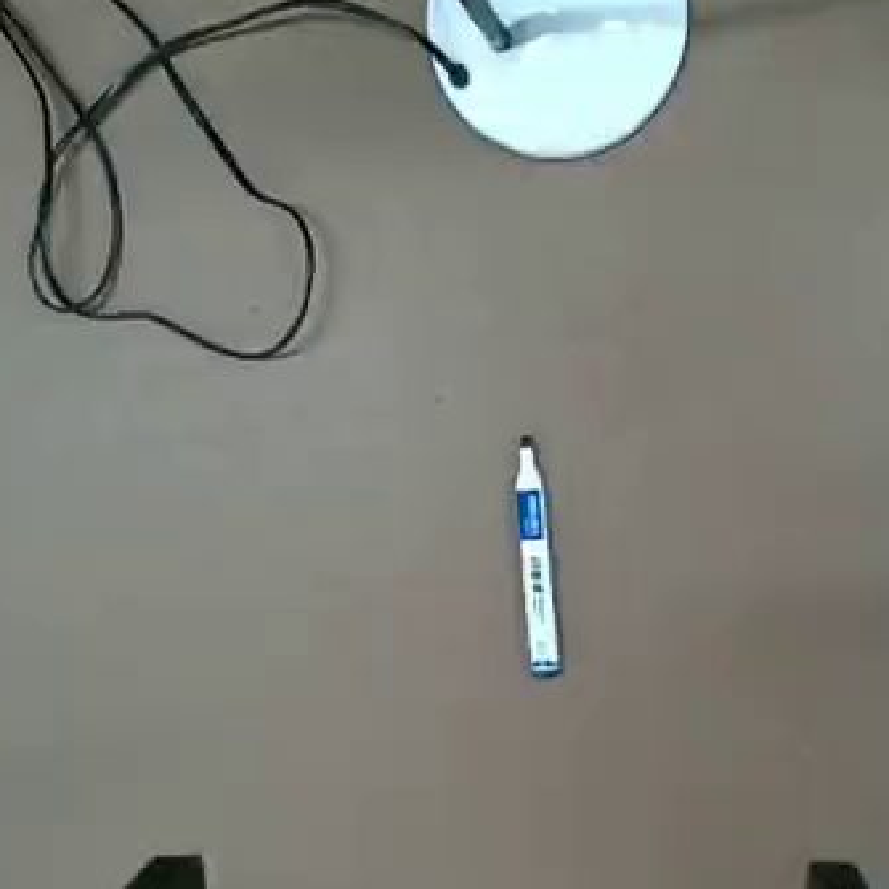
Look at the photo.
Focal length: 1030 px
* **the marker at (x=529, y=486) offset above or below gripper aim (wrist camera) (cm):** up by 2.8
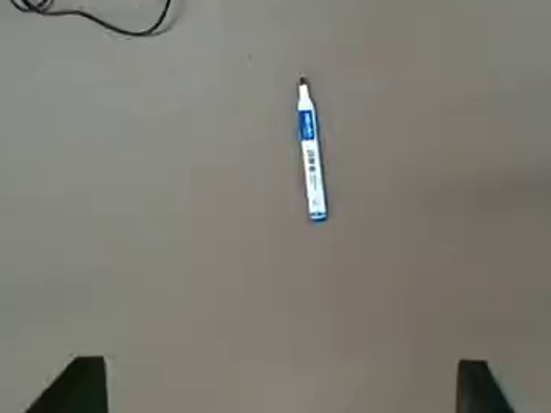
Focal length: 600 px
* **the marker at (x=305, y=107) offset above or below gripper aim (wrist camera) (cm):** up by 6.1
